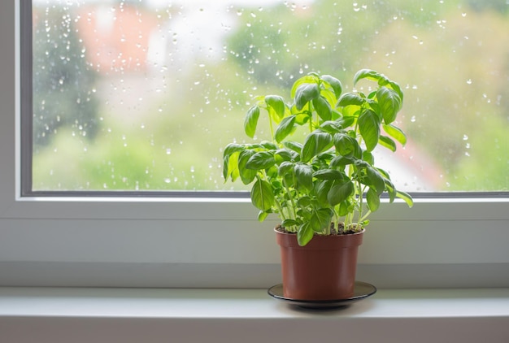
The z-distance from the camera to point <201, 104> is 5 ft.
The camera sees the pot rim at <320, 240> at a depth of 4 ft.
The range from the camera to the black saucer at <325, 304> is 4 ft.
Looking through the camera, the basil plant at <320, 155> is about 4 ft away.
